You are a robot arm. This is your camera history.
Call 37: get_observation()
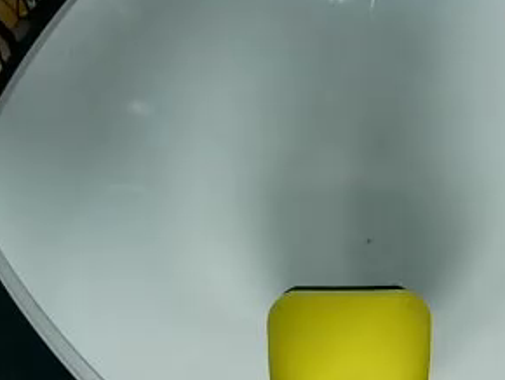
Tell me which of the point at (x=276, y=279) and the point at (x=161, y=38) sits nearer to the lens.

the point at (x=276, y=279)

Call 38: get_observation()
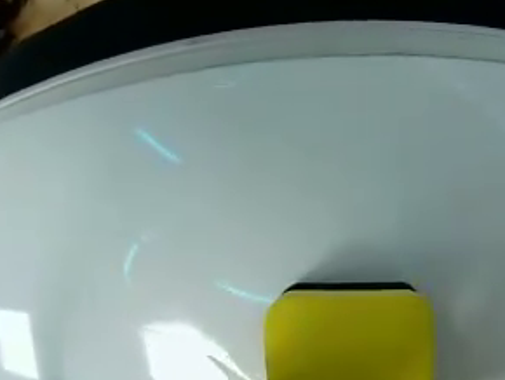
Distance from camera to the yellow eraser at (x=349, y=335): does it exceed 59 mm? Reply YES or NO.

YES

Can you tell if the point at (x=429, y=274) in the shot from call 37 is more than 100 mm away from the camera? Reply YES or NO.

YES

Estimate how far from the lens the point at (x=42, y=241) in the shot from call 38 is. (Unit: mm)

about 162 mm

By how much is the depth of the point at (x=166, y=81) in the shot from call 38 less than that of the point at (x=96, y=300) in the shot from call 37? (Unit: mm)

50 mm

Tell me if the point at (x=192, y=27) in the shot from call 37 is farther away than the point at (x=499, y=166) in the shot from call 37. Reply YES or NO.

YES

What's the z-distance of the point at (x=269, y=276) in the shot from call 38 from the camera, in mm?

about 128 mm

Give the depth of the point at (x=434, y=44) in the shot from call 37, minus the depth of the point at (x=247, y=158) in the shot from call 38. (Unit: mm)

39 mm

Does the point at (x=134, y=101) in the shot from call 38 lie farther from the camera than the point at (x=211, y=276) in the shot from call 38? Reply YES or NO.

YES

